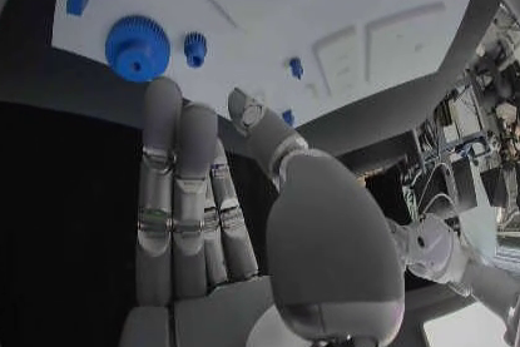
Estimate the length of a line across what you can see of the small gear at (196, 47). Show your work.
True size: about 2.6 cm
Edges: (196, 33), (196, 68)
Apparent size = 68 - 33 = 35 px
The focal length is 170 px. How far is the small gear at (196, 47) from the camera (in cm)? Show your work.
Depth = focal length * true size / apparent size = 170 * 2.6 / 35 = 12.6 cm
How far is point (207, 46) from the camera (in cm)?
13.9
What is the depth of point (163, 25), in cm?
10.5
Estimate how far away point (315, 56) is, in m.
0.172
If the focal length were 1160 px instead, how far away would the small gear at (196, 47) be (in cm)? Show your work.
Depth = focal length * true size / apparent size = 1160 * 2.6 / 35 = 86.2 cm
